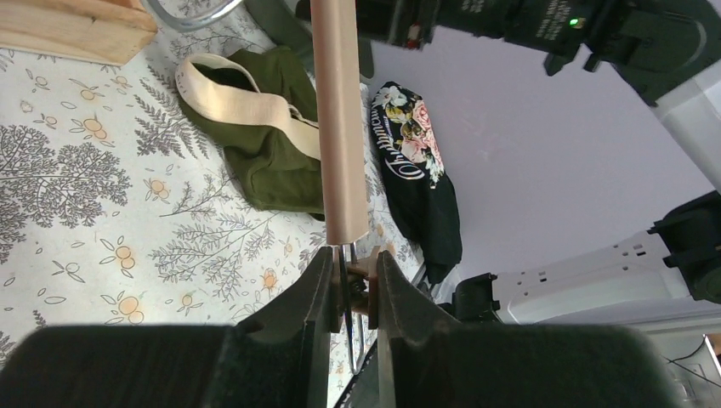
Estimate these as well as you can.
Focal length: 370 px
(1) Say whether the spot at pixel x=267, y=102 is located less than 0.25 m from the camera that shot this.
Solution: No.
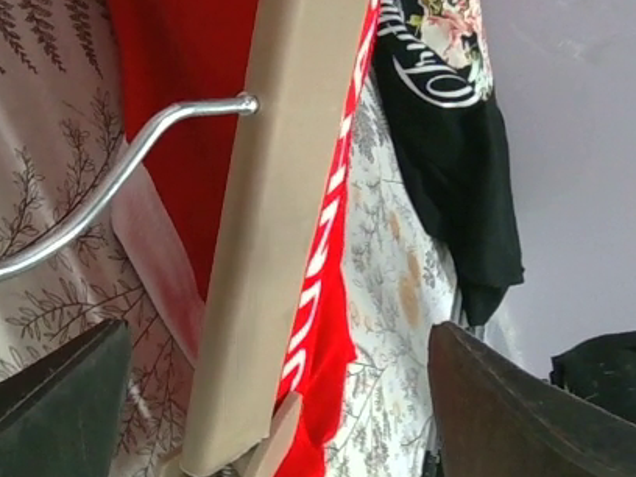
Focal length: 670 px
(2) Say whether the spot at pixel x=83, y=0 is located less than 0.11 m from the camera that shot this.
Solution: No.
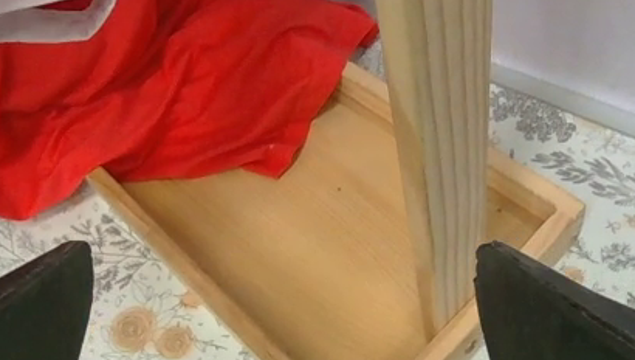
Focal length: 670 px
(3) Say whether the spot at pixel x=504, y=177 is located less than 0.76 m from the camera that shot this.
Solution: Yes.
